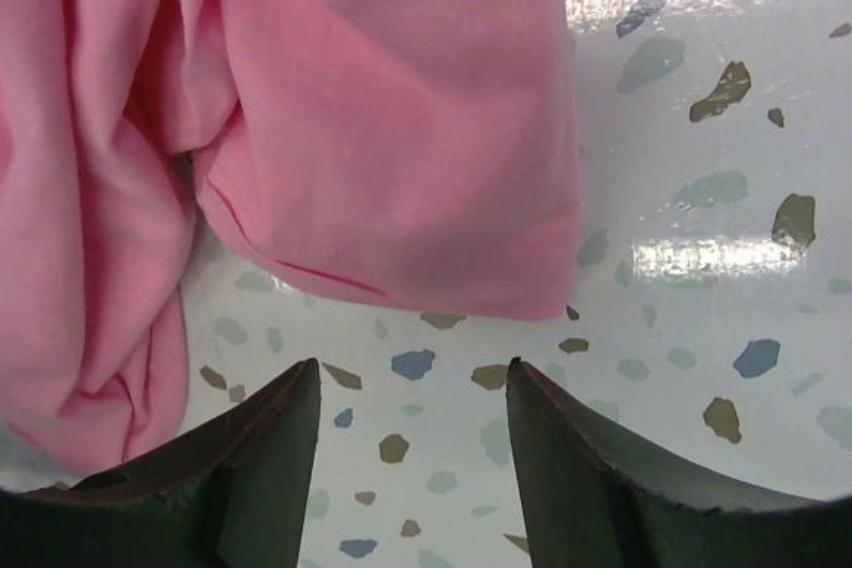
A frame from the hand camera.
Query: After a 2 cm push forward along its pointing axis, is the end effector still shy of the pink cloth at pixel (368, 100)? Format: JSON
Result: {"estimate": true}
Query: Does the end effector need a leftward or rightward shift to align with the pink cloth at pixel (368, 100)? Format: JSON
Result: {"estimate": "left"}
